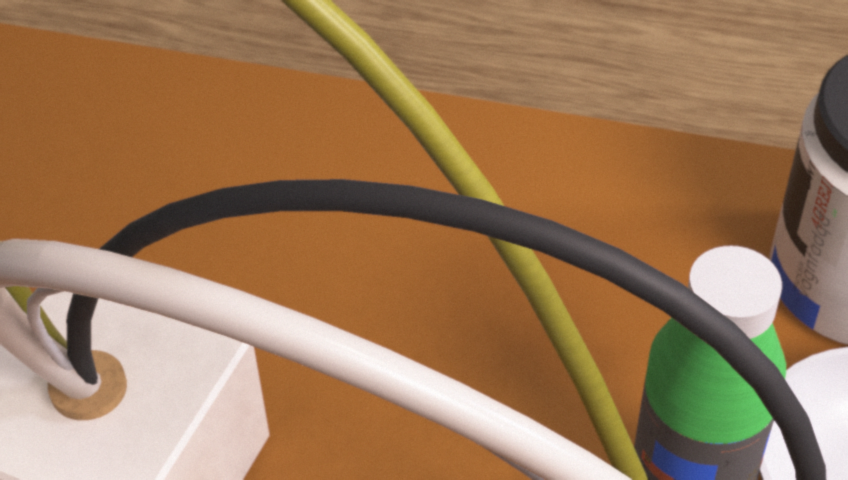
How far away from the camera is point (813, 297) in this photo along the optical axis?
2.149ft

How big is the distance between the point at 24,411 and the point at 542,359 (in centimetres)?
22.6

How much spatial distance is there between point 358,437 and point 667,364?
0.169 meters

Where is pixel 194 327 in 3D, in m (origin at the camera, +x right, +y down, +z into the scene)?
(-0.090, 0.034, 0.593)

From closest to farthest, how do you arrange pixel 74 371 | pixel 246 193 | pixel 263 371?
1. pixel 246 193
2. pixel 74 371
3. pixel 263 371

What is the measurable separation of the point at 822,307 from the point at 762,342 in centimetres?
15.7

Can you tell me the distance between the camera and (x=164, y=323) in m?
0.594

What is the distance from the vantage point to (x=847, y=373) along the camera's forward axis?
2.090 ft

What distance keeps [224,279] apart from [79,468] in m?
0.166

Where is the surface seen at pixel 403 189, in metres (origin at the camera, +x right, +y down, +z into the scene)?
(-0.005, -0.013, 0.393)

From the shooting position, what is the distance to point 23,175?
74.5 centimetres

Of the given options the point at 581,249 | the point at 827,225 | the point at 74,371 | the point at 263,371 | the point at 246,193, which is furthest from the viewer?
the point at 263,371

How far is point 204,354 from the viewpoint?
584mm

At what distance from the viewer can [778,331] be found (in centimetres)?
67.5

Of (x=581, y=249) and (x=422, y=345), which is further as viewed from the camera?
(x=422, y=345)

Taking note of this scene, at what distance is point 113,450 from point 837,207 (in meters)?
0.301

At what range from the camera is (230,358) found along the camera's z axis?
1.911 feet

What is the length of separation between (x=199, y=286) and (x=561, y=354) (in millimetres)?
113

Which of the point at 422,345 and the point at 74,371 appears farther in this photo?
the point at 422,345

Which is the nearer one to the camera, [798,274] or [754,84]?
[798,274]

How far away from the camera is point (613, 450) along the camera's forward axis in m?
0.477

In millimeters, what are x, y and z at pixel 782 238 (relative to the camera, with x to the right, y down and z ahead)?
(158, -1, 663)

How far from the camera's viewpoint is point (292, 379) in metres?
0.663
